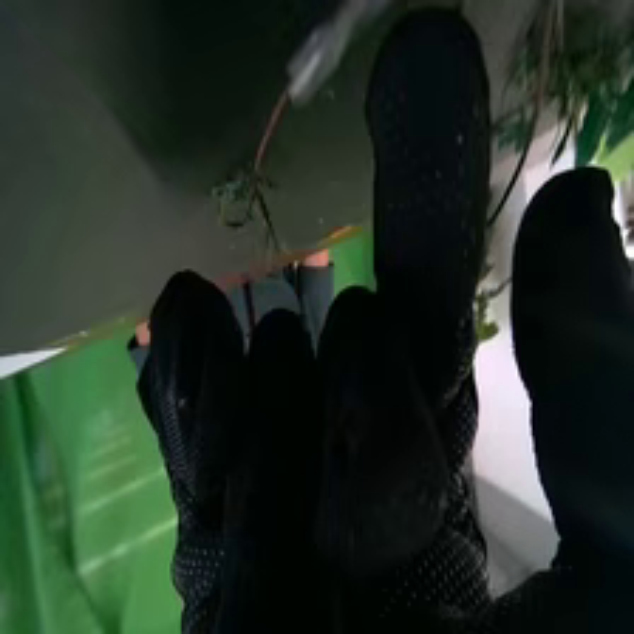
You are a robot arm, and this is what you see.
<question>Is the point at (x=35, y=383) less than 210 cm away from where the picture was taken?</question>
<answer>Yes</answer>
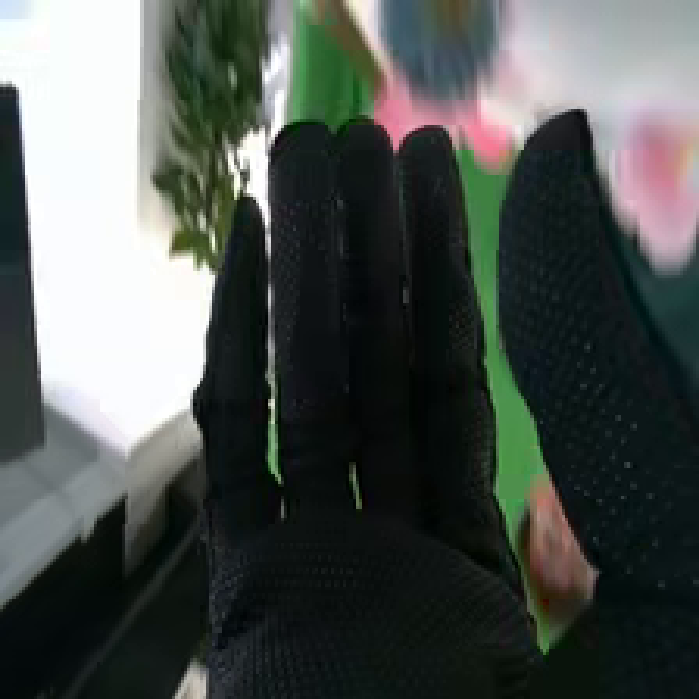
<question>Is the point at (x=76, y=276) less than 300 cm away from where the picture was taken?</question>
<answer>Yes</answer>
